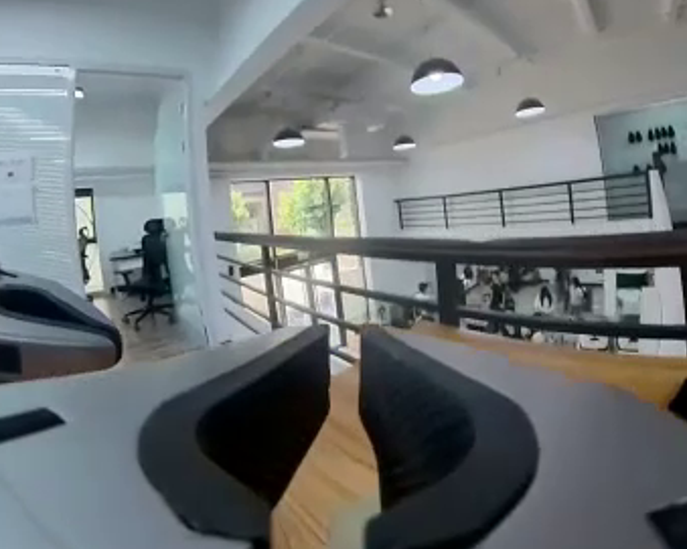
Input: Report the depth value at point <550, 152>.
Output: Its depth is about 4.965 m.
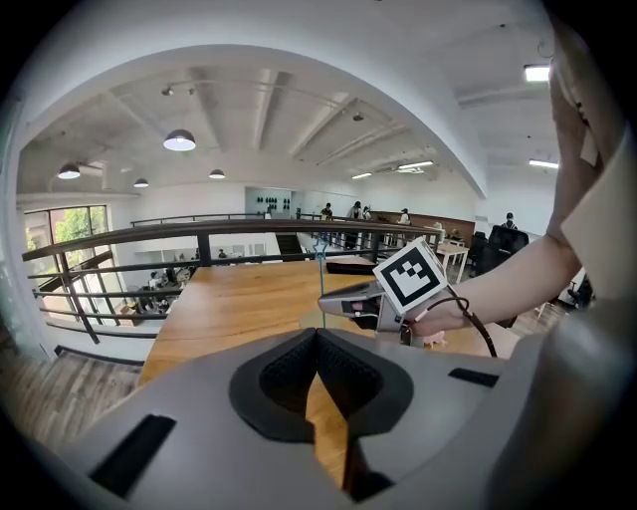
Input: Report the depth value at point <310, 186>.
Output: Its depth is about 6.432 m.
